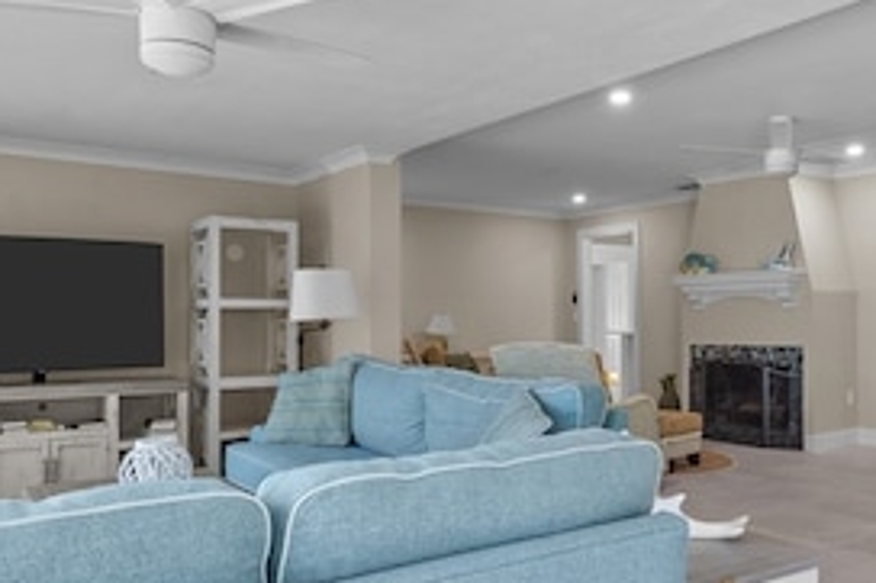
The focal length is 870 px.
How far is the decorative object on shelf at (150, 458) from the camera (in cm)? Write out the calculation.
Edge pixels: (118, 467), (193, 465)
Real span ≈ 30.3 cm
Span in the image = √((193 − 118)² + (467 − 465)²) = 75 px
Distance from the camera = focal length × real span ÷ span in the image = 870 × 30.3 ÷ 75 = 351.5 cm
